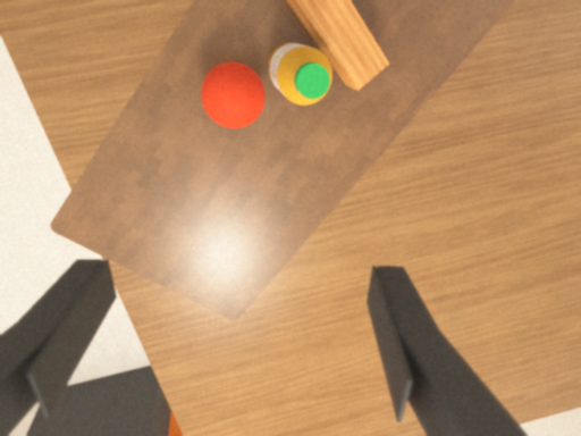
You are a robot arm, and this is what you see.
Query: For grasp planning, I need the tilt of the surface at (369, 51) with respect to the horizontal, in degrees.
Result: 0
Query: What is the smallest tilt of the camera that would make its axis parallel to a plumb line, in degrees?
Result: 28
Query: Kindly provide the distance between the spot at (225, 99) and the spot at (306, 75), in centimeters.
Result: 8.9
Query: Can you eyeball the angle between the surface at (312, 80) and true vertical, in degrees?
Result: 90
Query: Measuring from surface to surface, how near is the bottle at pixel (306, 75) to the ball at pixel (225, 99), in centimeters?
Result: 1.2
